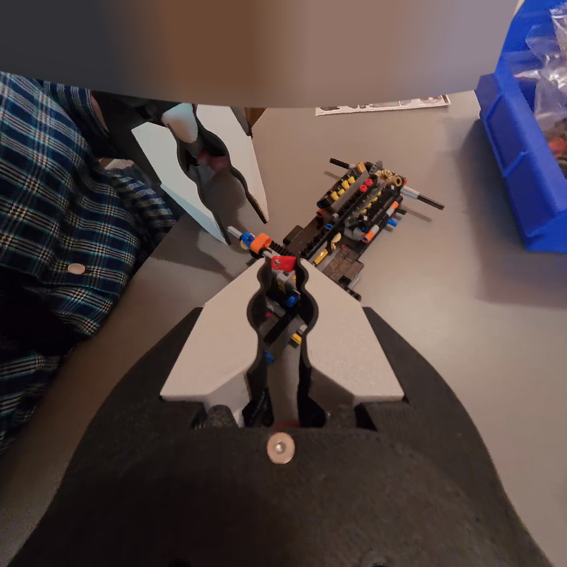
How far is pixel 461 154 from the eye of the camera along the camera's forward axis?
250mm

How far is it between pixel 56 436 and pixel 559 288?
0.39m

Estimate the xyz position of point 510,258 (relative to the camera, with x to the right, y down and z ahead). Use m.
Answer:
(0.186, -0.020, 0.195)

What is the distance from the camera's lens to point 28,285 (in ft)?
0.54

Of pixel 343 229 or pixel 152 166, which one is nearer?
pixel 152 166

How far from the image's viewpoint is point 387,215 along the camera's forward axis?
0.675 ft

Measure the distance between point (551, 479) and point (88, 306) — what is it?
13.04 inches

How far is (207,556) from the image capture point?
0.121ft

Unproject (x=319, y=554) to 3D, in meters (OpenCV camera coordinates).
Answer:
(0.006, 0.042, 0.037)

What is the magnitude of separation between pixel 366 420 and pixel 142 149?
21.1cm

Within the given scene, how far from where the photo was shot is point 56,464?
0.542ft

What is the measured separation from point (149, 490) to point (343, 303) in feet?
0.26

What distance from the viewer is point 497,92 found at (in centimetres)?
21.3

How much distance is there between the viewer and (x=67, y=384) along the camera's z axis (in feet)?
0.62

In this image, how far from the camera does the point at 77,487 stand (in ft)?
0.15

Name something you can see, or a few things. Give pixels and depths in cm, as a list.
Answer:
- red connector (282, 262): 14.4 cm

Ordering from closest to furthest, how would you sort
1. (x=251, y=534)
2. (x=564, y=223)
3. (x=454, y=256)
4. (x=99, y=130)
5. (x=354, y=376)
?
(x=251, y=534) < (x=354, y=376) < (x=564, y=223) < (x=454, y=256) < (x=99, y=130)

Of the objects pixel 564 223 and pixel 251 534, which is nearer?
pixel 251 534
